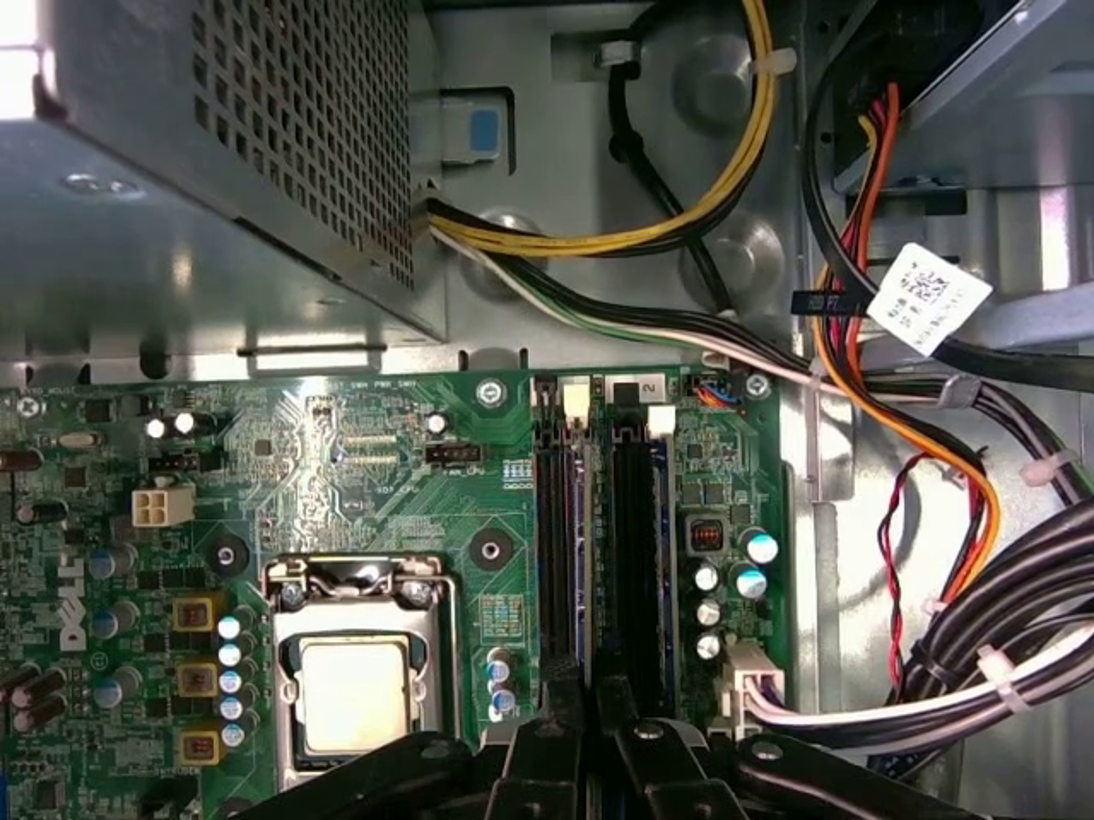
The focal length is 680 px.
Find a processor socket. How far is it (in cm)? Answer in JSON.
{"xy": [356, 682], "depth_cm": 18.2}
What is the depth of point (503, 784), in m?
0.09
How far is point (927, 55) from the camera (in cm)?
12.8
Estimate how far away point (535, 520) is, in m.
0.18
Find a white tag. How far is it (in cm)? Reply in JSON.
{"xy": [929, 296], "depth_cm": 10.3}
